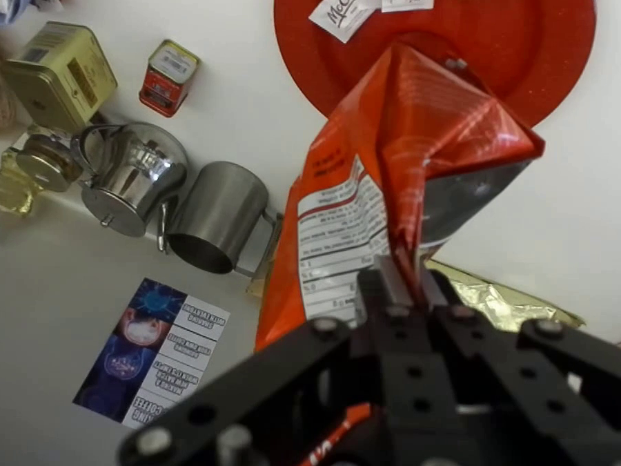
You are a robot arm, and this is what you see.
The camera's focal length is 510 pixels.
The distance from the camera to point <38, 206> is 72.1 centimetres.
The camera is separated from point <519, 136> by 16.8 centimetres.
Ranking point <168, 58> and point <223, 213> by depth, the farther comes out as point <223, 213>.
